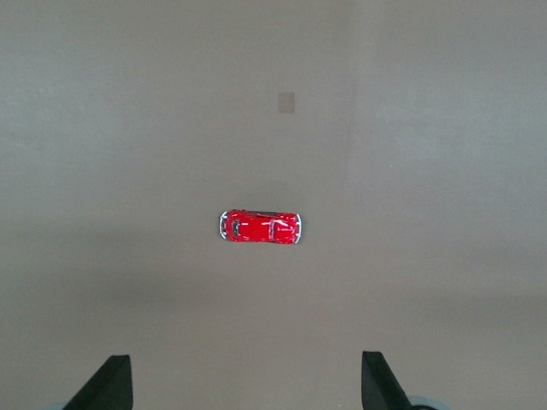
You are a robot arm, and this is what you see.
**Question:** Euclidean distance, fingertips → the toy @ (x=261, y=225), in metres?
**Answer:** ~0.391 metres.

